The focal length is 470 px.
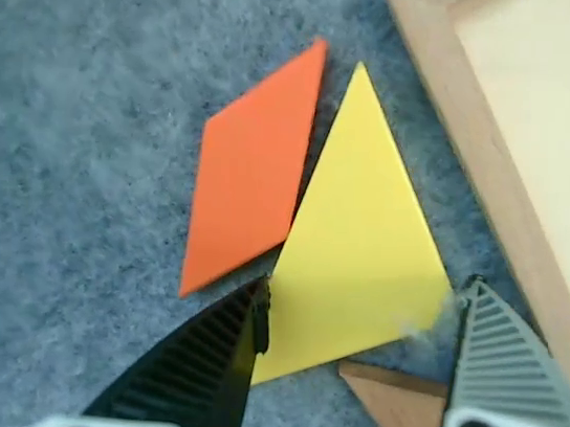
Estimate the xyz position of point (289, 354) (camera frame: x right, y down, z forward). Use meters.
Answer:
(0.001, 0.040, 0.135)

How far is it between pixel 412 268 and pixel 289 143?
45 millimetres

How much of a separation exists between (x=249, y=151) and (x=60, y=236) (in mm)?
63

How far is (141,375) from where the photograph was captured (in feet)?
0.294

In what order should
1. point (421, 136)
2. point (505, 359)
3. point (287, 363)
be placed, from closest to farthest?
point (505, 359)
point (421, 136)
point (287, 363)

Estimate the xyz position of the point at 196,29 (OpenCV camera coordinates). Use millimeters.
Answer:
(-21, -45, 115)

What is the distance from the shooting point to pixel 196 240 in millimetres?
130

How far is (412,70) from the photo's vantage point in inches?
4.39

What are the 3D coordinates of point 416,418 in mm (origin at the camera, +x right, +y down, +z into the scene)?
(37, 57, 133)

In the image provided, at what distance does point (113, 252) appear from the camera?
0.138 m

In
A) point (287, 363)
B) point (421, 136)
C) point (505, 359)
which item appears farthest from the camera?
point (287, 363)

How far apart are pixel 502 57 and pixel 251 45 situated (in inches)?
2.29

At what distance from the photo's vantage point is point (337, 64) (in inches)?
4.46

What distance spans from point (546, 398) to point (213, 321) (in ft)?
0.218

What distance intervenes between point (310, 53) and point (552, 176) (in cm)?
6.5

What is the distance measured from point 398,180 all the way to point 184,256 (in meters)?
0.063

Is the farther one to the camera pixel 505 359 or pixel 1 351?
pixel 1 351

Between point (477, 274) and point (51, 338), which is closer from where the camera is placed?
point (477, 274)

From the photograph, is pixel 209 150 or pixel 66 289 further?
pixel 66 289

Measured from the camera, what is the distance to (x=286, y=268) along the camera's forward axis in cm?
12.6

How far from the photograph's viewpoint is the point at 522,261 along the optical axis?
118 millimetres

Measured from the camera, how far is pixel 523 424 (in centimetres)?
7.5

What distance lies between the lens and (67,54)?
0.397 ft
